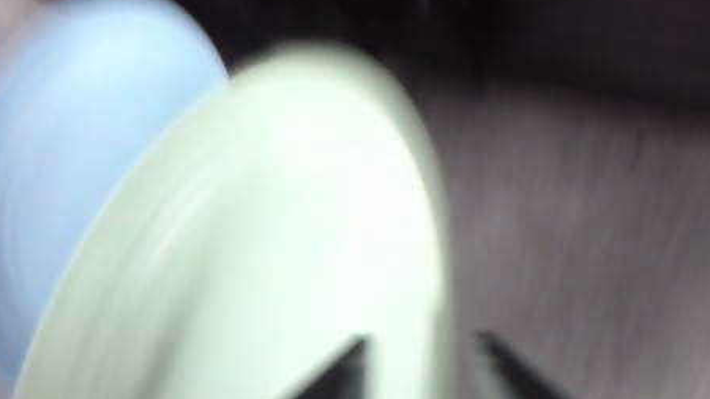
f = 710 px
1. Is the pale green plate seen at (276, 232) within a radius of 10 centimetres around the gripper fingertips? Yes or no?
Yes.
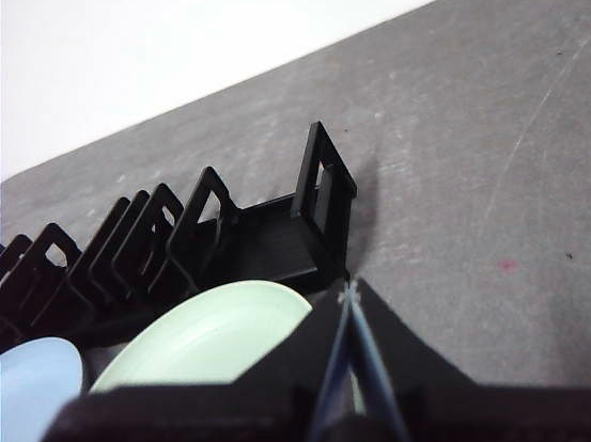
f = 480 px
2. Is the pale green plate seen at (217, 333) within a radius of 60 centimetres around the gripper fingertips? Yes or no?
Yes.
